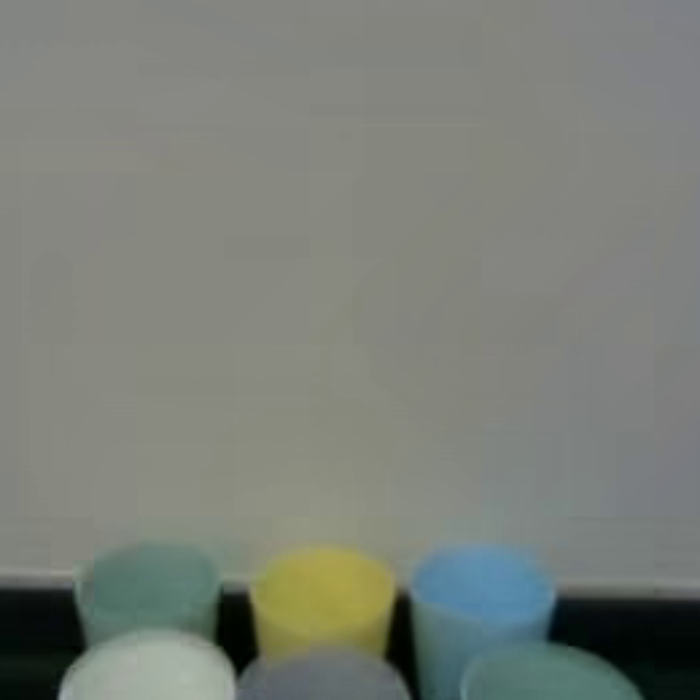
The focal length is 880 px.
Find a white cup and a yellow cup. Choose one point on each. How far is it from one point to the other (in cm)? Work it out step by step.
White cup: at (152, 685), depth: about 39.6 cm
Yellow cup: at (324, 585), depth: about 47.9 cm
Gap in the image plane: about 8.4 cm
Depth gap = 47.9 - 39.6 = 8.3 cm
Straight-line distance = sqrt(gap in the image plane^2 + depth gap^2) = sqrt(8.4^2 + 8.3^2) = 11.8 cm
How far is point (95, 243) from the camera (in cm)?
47.4
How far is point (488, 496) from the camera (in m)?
0.501
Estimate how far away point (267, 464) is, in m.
0.502
